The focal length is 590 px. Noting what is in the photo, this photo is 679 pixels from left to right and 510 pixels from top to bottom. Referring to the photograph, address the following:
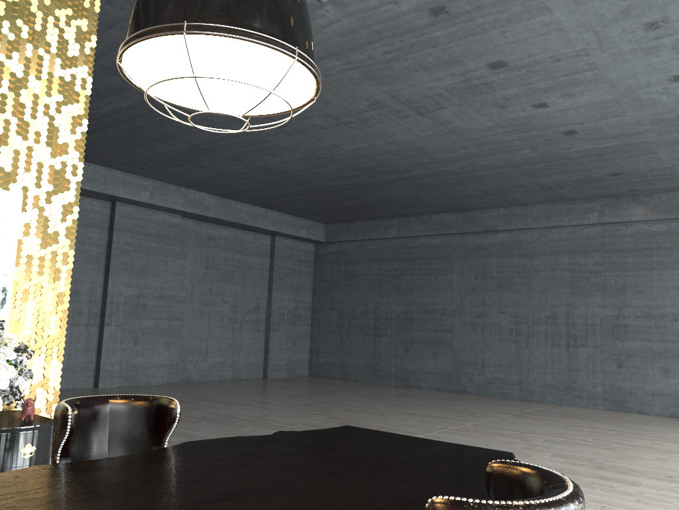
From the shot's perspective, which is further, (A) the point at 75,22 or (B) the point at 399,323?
(B) the point at 399,323

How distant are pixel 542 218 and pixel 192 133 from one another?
25.8 feet

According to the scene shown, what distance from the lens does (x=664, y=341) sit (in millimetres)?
11412

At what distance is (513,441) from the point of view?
7.98 metres

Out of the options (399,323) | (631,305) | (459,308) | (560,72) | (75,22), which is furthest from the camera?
(399,323)

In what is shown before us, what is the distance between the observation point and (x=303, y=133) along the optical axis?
29.5 feet

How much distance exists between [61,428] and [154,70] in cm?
134

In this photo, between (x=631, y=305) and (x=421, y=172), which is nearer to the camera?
(x=421, y=172)

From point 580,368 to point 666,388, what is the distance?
1.61 m

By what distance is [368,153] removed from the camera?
9.86 meters

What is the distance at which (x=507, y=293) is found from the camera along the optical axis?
531 inches

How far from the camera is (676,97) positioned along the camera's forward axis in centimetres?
706

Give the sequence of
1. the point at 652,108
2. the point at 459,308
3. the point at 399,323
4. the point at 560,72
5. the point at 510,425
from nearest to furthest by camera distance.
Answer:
the point at 560,72
the point at 652,108
the point at 510,425
the point at 459,308
the point at 399,323

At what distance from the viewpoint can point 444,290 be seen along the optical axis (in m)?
14.5

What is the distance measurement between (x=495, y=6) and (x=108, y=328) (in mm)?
9863

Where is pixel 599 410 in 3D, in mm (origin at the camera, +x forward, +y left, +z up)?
(11791, -5206, -3237)

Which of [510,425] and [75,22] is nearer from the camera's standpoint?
[75,22]

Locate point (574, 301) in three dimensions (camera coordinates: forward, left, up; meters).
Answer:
(12.54, -5.01, -1.12)

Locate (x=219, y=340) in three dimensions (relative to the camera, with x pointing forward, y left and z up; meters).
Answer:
(14.50, 2.97, -2.25)

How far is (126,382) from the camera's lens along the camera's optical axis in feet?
40.3

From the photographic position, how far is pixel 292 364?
53.4ft

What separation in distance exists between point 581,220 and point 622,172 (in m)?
2.28

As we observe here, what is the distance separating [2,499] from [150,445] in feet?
2.97
